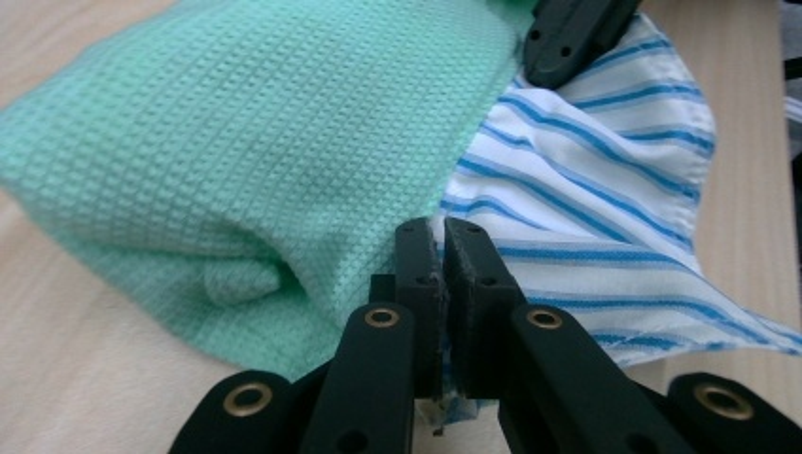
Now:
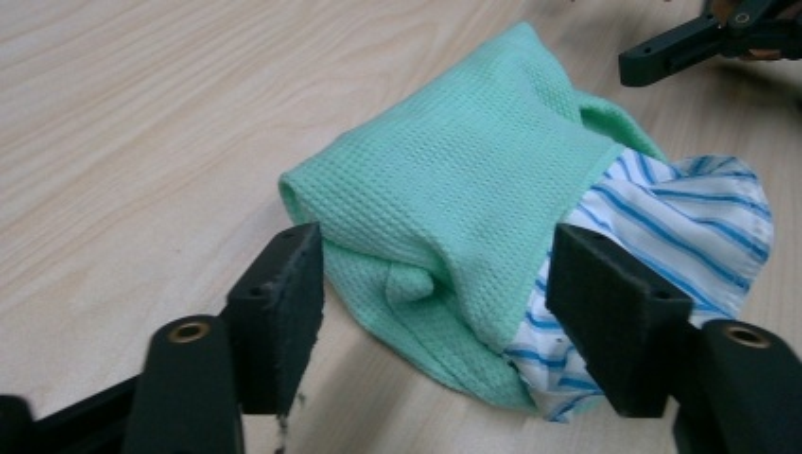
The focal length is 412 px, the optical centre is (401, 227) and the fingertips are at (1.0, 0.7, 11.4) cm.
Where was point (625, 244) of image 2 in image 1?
[549, 167]
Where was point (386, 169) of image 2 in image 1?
[159, 109]
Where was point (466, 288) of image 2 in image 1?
[317, 280]
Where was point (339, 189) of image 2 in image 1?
[72, 155]
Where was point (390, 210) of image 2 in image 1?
[172, 185]
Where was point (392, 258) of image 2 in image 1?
[199, 253]
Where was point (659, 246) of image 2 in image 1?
[593, 163]
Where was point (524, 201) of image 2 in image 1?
[406, 132]
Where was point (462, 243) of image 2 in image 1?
[306, 211]
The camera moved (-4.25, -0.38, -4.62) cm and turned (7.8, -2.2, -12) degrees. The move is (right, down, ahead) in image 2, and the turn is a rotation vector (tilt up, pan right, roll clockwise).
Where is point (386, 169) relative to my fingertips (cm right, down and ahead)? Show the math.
Same point in image 1: (159, 109)
Lens distortion: small
Without the rotation = (159, 109) rotated by (-7.8, 2.2, 12) degrees = (210, 126)
Disparity in x = 210 − 386 = -176 px
Pixels from centre = 210 − 401 = -191 px
Depth = (focal length × move right − pixels from centre × move ahead) / disparity = (412 × (-4.25) − (-191) × (-4.62)) / (-176) = (-1751 − 882.42) / (-176) = -2633.42 / (-176) = 15.0 cm
Right of the camera = (x − centre x) × depth / focal length = (386 − 401) × 15.0 / 412 = -0.5 cm
Down from the camera = (y − centre y) × depth / focal length = (169 − 227) × 15.0 / 412 = -2.1 cm
Offset = (right, down, depth) − fingertips = (-0.5, -2.1, 15.0) − (1.0, 0.7, 11.4) = (-1.5, -2.8, 3.6) cm
Between the fingers? no
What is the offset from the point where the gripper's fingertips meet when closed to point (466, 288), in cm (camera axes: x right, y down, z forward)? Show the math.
Same point in image 1: (317, 280)
Lens distortion: small
Without the rotation = (317, 280) rotated by (-7.8, 2.2, 12) degrees = (316, 320)
Disparity in x = 316 − 466 = -150 px
Pixels from centre = 316 − 401 = -85 px
Depth = (focal length × move right − pixels from centre × move ahead) / disparity = (412 × (-4.25) − (-85) × (-4.62)) / (-150) = (-1751 − 392.7) / (-150) = -2143.7 / (-150) = 14.3 cm
Right of the camera = (x − centre x) × depth / focal length = (466 − 401) × 14.3 / 412 = 2.3 cm
Down from the camera = (y − centre y) × depth / focal length = (288 − 227) × 14.3 / 412 = 2.1 cm
Offset = (right, down, depth) − fingertips = (2.3, 2.1, 14.3) − (1.0, 0.7, 11.4) = (1.3, 1.4, 2.9) cm
Between the fingers? no
